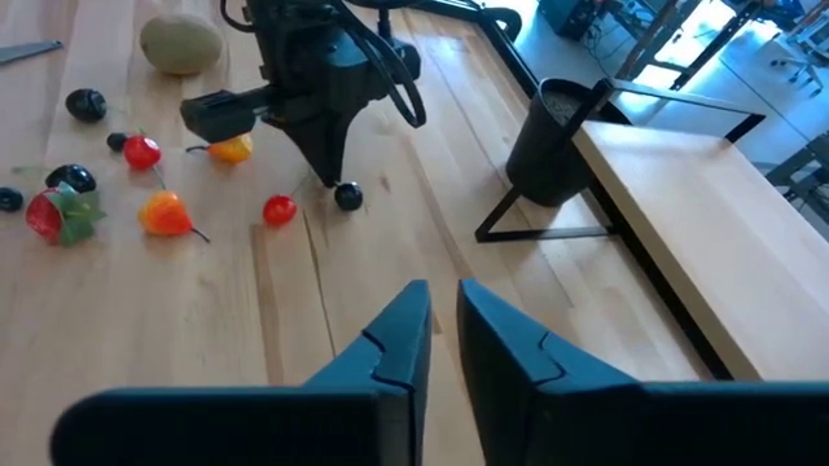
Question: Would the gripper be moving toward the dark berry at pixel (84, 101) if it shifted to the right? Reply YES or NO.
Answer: NO.

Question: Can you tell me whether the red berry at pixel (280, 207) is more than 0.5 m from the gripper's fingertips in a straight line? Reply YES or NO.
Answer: NO.

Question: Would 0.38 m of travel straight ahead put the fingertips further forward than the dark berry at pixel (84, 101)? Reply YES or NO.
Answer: YES.

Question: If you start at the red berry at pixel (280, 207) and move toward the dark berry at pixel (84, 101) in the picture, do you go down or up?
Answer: Up.

